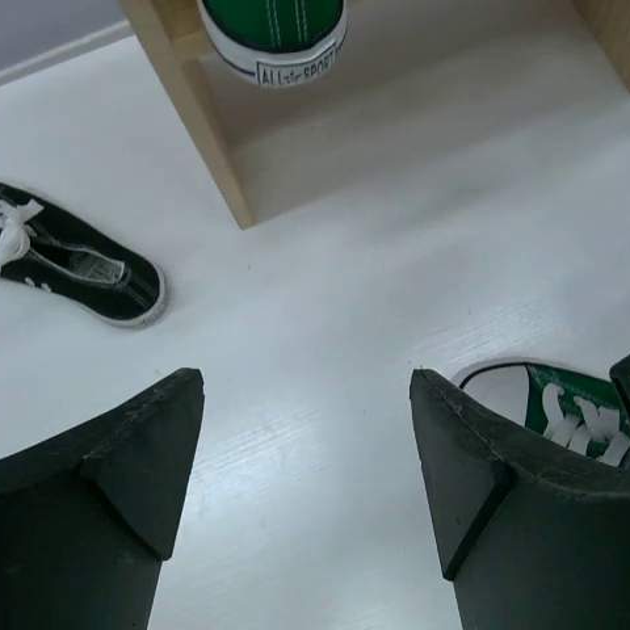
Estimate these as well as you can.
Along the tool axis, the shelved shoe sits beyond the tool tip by 0.153 meters.
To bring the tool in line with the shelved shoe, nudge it left.
